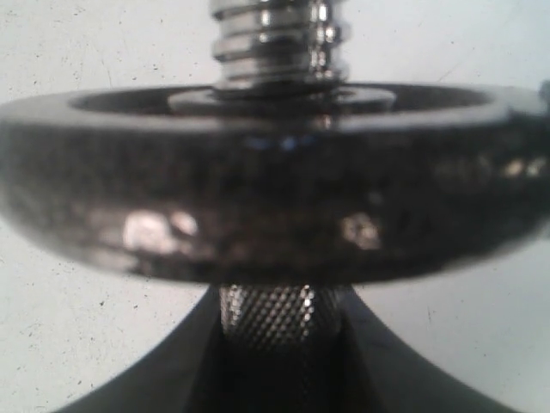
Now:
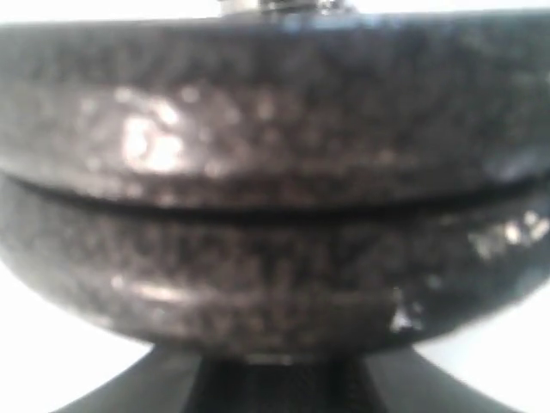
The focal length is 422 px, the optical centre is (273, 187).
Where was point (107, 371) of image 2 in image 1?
hidden
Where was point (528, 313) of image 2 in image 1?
out of view
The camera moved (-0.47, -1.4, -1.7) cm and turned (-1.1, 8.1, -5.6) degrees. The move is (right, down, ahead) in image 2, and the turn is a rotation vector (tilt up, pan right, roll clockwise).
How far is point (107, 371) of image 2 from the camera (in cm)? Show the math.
Match in image 1: hidden, so can't triangulate
Depth ≈ 19.1 cm
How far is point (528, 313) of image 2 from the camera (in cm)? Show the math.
Match in image 1: out of view, so can't triangulate
Depth ≈ 21.0 cm
